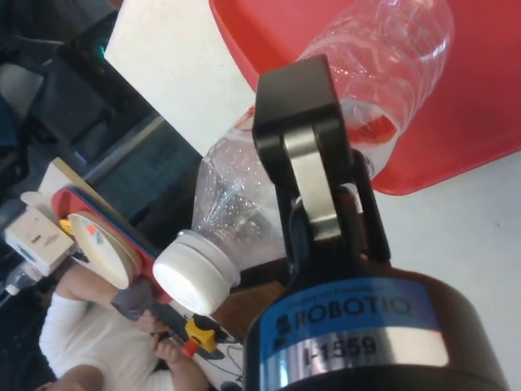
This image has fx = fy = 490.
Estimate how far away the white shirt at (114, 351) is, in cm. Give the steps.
Actual size: about 41.4 cm
Endpoints: (43, 330), (155, 364)
Size in pixels = sqrt((155 - 43)^2 + (364 - 330)^2) = 117 px
Distance from the camera = focal length * actual size / size in pixels = 490 * 41.4 / 117 = 173.4 cm
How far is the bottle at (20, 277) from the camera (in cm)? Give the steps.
Actual size: about 6.8 cm
Endpoints: (13, 269), (28, 287)
Size in pixels = sqrt((28 - 13)^2 + (287 - 269)^2) = 23 px
Distance from the camera = focal length * actual size / size in pixels = 490 * 6.8 / 23 = 144.9 cm
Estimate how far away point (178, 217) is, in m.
1.67
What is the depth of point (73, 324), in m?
1.72
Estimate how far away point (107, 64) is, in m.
1.37
